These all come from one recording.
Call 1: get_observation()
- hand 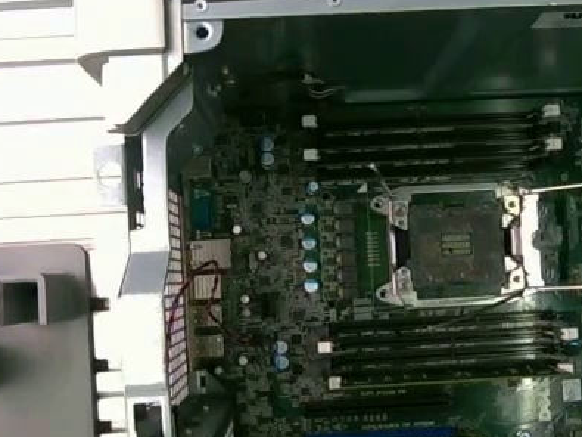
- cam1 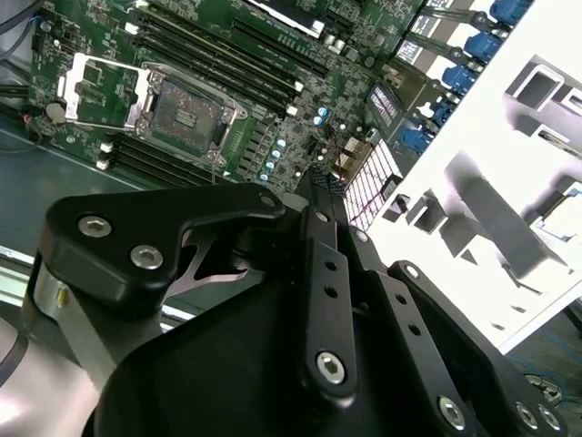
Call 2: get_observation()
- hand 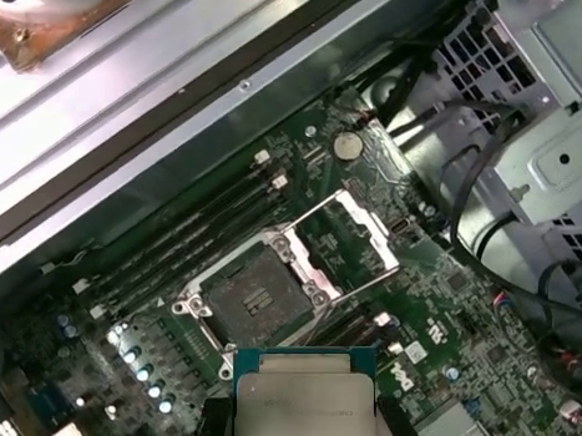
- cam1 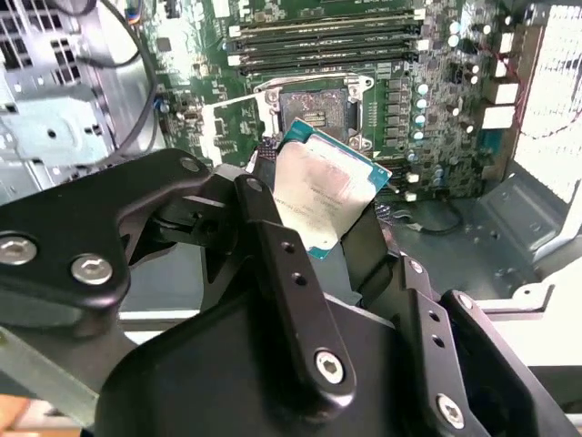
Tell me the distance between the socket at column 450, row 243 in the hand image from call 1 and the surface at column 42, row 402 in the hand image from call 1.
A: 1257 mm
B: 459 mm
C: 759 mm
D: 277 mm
D
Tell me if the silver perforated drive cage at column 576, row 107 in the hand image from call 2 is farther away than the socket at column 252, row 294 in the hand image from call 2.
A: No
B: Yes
A
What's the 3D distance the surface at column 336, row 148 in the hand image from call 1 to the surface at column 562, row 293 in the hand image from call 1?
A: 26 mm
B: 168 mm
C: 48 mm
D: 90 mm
B
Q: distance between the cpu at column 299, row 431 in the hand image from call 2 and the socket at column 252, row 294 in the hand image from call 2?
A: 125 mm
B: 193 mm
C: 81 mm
B
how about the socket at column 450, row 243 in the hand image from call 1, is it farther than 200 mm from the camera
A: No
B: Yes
B
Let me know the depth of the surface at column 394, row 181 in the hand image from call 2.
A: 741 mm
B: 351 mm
B
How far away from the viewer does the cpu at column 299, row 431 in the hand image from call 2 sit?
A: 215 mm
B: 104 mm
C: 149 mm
C
